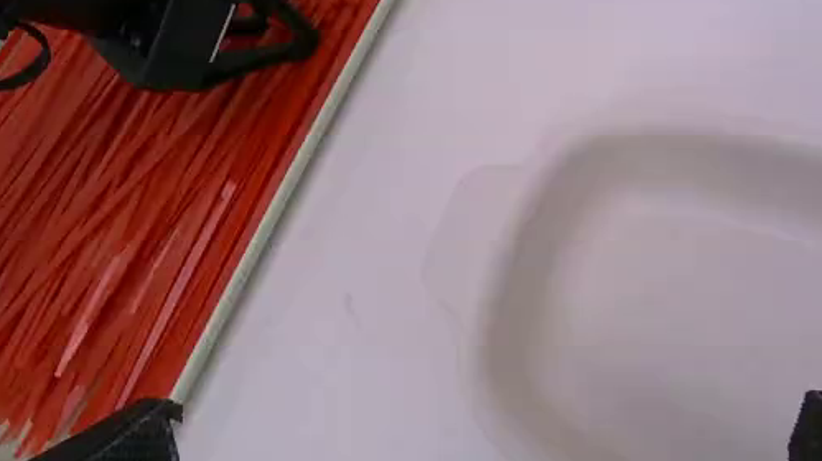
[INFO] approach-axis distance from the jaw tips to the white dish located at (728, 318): 13.5 centimetres.
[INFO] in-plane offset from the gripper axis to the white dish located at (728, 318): 9.4 centimetres to the right, 8.0 centimetres down.
